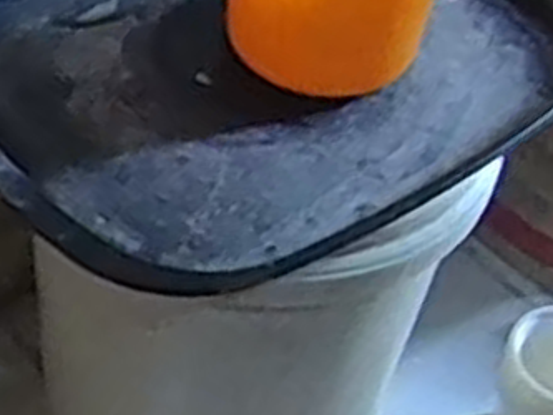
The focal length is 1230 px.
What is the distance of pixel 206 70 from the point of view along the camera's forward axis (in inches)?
28.56

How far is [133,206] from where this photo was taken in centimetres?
64.8

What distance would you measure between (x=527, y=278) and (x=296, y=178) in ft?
1.768

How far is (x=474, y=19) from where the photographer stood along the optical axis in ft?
2.661

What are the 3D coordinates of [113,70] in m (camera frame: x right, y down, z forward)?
(-0.096, -0.081, 0.723)

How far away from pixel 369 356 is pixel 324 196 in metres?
0.154

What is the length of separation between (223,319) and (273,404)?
0.359 ft

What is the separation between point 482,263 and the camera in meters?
1.148

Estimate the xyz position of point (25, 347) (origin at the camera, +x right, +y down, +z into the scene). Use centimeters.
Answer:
(-20.4, 11.5, 98.8)

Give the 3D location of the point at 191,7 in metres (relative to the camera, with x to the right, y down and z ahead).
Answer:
(-0.052, -0.123, 0.752)

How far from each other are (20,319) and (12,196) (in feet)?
1.295

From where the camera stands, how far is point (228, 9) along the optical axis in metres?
0.710

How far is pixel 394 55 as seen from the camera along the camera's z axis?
723 mm

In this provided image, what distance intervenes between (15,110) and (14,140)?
25 millimetres

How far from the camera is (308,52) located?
71.0 centimetres

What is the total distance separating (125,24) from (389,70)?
16.0 cm

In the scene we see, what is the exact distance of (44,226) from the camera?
605 millimetres

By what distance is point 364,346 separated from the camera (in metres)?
0.776
